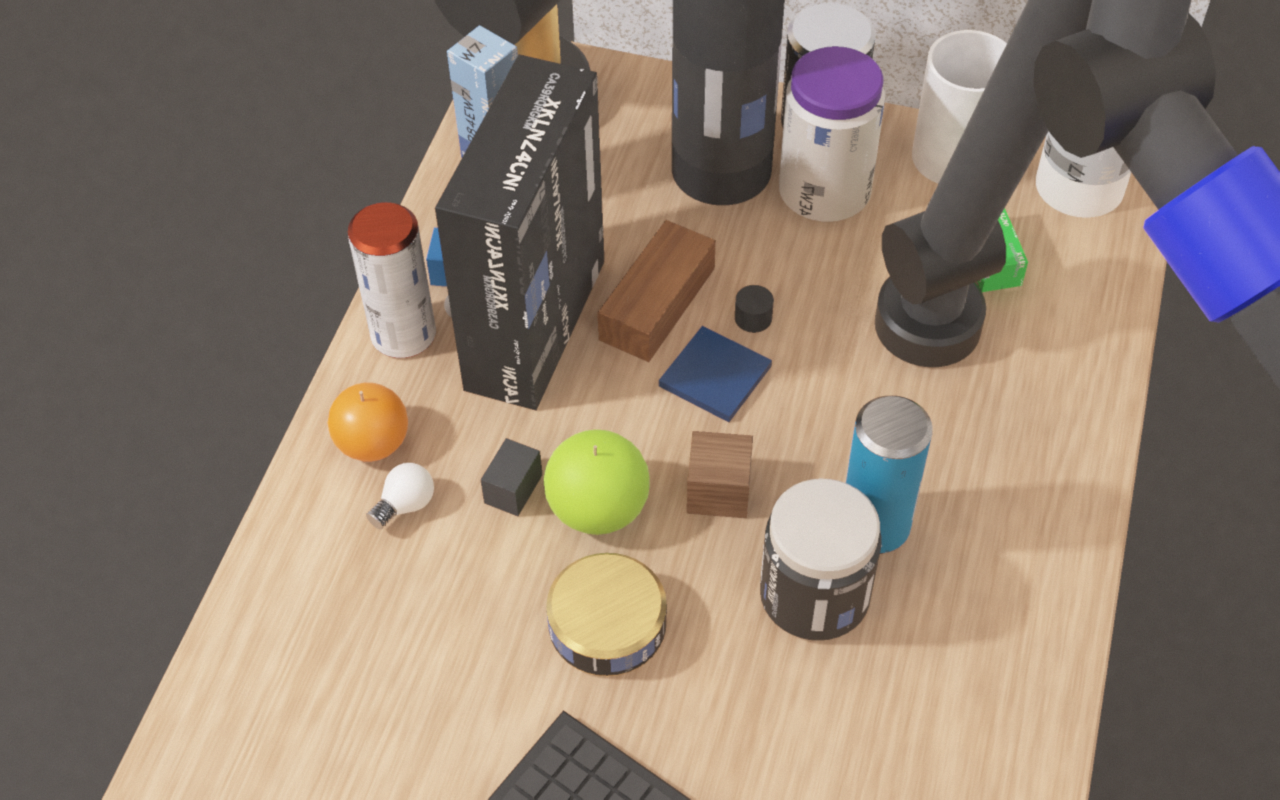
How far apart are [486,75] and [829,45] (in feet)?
0.985

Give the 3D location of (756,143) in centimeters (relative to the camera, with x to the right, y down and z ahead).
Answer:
(9.7, -21.3, 142.4)

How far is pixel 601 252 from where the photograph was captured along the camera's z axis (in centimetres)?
141.7

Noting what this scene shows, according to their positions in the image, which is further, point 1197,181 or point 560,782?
point 560,782

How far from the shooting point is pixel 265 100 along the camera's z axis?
280.6cm

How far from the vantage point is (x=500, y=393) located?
4.407 ft

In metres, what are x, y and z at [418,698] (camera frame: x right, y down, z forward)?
(-0.155, 0.210, 1.202)

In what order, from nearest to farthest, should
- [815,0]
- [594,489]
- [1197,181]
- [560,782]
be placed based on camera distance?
[1197,181] → [560,782] → [594,489] → [815,0]

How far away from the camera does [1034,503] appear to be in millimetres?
1292

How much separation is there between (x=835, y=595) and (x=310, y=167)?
175.6 cm

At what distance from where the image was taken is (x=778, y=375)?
4.479 ft

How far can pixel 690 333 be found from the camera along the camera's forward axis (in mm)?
1391

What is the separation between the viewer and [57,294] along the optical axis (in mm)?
2568

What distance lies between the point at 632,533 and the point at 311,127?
166.9 cm

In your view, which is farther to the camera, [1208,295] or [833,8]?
[833,8]

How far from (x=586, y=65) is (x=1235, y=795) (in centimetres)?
123.1

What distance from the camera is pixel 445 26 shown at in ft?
9.538
